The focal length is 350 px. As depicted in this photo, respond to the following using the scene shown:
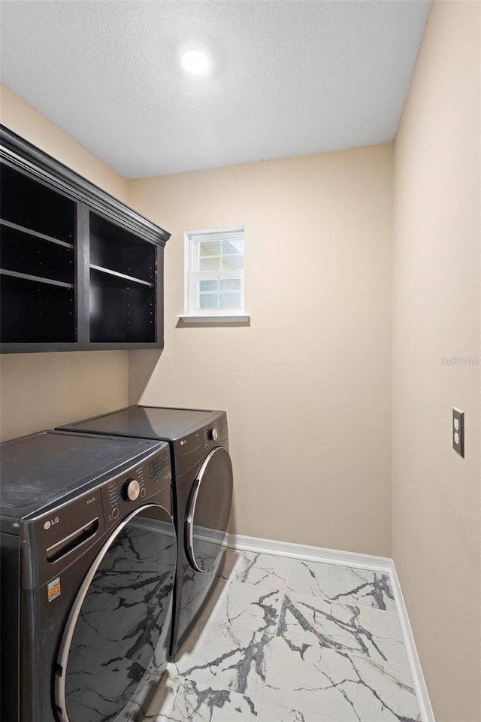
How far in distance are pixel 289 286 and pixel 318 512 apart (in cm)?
148

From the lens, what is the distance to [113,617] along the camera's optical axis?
1032 millimetres

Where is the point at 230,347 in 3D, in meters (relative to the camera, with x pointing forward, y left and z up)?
(2.40, 0.07, 0.10)

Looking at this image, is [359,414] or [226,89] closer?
[226,89]

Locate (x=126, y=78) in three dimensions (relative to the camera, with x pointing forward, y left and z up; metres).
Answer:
(1.61, 0.52, 1.30)

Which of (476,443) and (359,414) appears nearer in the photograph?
(476,443)

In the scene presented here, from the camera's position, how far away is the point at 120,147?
2.17m

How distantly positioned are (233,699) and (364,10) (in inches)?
105

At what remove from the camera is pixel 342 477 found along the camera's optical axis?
2221 millimetres

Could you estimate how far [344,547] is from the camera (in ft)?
7.31

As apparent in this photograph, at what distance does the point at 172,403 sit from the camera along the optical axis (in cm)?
253

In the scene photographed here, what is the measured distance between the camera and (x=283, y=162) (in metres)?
2.28

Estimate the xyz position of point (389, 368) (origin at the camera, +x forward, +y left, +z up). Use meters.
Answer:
(2.14, -0.91, -0.04)

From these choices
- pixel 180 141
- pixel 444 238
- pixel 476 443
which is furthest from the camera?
pixel 180 141

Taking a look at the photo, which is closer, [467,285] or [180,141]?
[467,285]

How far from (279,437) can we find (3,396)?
5.15ft

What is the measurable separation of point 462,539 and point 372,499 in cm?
132

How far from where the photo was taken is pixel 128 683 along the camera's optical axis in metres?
1.15

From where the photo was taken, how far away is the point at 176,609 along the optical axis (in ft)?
4.96

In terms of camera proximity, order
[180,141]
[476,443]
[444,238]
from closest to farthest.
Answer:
[476,443] < [444,238] < [180,141]

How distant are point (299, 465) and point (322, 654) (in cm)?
96

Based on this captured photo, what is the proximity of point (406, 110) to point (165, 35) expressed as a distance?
1.18 m

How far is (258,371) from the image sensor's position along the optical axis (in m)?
2.35
